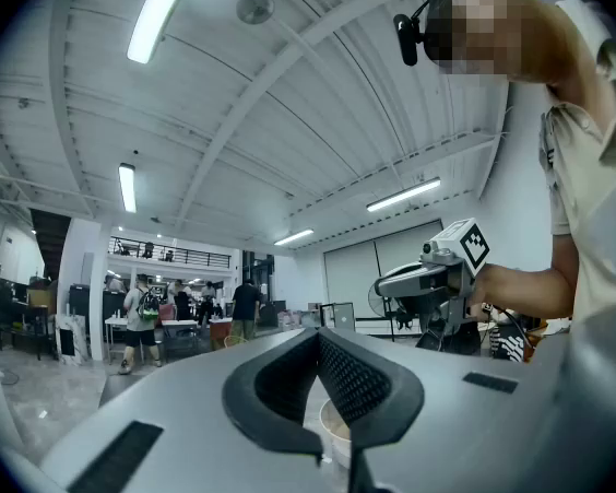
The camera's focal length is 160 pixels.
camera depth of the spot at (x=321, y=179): 2.38 m.
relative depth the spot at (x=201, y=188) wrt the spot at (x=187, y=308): -1.46 m.
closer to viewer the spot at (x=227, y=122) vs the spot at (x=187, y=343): The spot at (x=227, y=122).
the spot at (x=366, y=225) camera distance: 4.37 m.
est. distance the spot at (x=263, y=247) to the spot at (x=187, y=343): 3.19 m.
